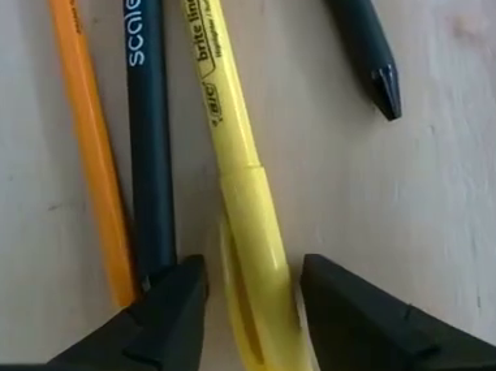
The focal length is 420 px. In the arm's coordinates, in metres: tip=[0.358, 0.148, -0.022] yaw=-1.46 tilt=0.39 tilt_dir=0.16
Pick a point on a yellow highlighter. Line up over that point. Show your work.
Yellow highlighter: pixel (244, 219)
Spot straight below the gripper: (263, 279)
Error right in the image ≈ -0.005 m
Error up in the image ≈ 0.015 m
Image right, in the arm's axes = (cos(yaw), sin(yaw)) = (cos(-1.46), sin(-1.46)) = (0.111, -0.994)
Image up, in the arm's axes = (-sin(yaw), cos(yaw)) = (0.994, 0.111)
Move = error right * image right + error up * image up = -0.005 * (0.111, -0.994) + 0.015 * (0.994, 0.111) = (0.014, 0.007) m
New position = tip + move = (0.358, 0.148) + (0.014, 0.007) = (0.372, 0.155) m
Length of the move = sqrt(0.014^2 + 0.007^2) = 0.016 m
Lined up before moving (within 0.02 m)? 0.016 < 0.02, so yes
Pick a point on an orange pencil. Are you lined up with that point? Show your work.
Orange pencil: pixel (87, 142)
Spot straight below the gripper: (263, 279)
Error right in the image ≈ -0.040 m
Error up in the image ≈ 0.032 m
Image right, in the arm's axes = (cos(yaw), sin(yaw)) = (cos(-1.46), sin(-1.46)) = (0.111, -0.994)
Image up, in the arm's axes = (-sin(yaw), cos(yaw)) = (0.994, 0.111)
Move = error right * image right + error up * image up = -0.040 * (0.111, -0.994) + 0.032 * (0.994, 0.111) = (0.027, 0.043) m
New position = tip + move = (0.358, 0.148) + (0.027, 0.043) = (0.385, 0.191) m
Length of the move = sqrt(0.027^2 + 0.043^2) = 0.051 m
Lined up (within 0.02 m)? 0.051 >= 0.02, so no
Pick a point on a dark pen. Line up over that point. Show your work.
Dark pen: pixel (149, 142)
Spot straight below the gripper: (263, 279)
Error right in the image ≈ -0.026 m
Error up in the image ≈ 0.031 m
Image right, in the arm's axes = (cos(yaw), sin(yaw)) = (cos(-1.46), sin(-1.46)) = (0.111, -0.994)
Image up, in the arm's axes = (-sin(yaw), cos(yaw)) = (0.994, 0.111)
Move = error right * image right + error up * image up = -0.026 * (0.111, -0.994) + 0.031 * (0.994, 0.111) = (0.028, 0.029) m
New position = tip + move = (0.358, 0.148) + (0.028, 0.029) = (0.386, 0.177) m
Length of the move = sqrt(0.028^2 + 0.029^2) = 0.040 m
Lined up before moving (within 0.02 m)? 0.040 >= 0.02, so no
